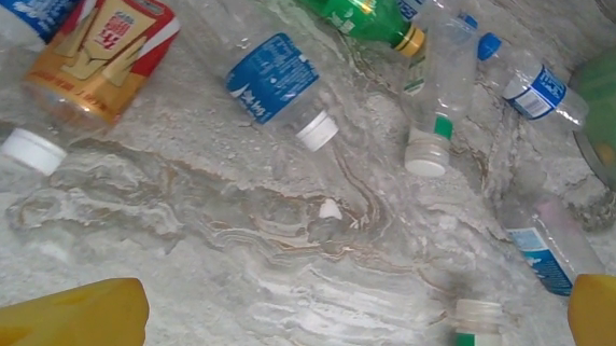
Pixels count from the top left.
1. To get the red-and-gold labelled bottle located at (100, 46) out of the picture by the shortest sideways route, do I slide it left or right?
left
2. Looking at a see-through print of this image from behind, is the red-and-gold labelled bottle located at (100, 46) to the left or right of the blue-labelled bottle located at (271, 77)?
right
